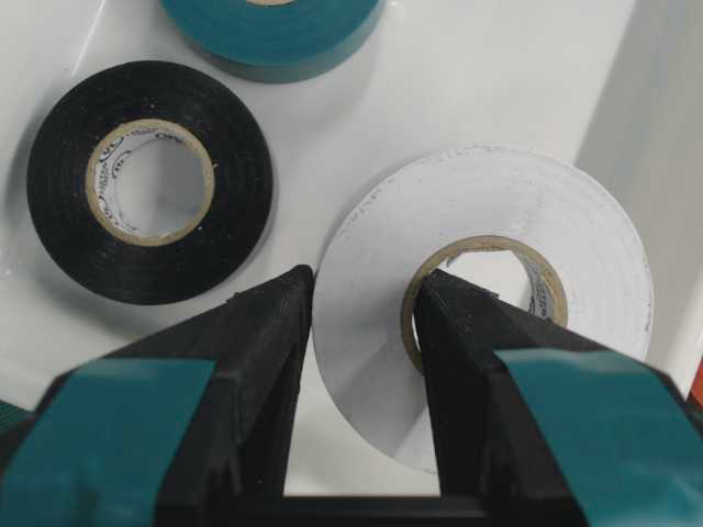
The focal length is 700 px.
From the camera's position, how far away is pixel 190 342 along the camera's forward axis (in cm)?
9.7

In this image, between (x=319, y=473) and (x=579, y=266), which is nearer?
(x=579, y=266)

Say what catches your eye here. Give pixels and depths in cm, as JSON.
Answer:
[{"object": "white roll", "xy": [494, 231], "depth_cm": 12.8}, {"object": "black roll", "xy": [148, 181], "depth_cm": 22.0}]

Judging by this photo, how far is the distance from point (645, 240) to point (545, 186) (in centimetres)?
9.9

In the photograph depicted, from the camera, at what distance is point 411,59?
22.3 cm

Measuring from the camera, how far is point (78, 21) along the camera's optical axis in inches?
8.47

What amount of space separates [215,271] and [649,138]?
5.60 inches

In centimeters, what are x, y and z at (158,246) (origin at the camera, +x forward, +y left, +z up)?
(20.1, 5.2, 0.4)

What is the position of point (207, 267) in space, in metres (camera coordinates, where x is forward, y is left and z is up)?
(0.201, 0.038, -0.002)

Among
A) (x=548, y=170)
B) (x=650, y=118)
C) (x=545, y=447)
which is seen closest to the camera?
(x=545, y=447)

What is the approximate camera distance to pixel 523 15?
225mm

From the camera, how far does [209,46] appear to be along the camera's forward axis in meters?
0.201

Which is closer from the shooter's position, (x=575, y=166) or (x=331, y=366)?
(x=331, y=366)

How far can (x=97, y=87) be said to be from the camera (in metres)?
0.200

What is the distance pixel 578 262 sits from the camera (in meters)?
0.128

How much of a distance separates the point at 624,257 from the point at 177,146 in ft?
0.468

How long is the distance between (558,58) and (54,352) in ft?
0.601

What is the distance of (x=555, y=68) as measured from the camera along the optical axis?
0.225 meters
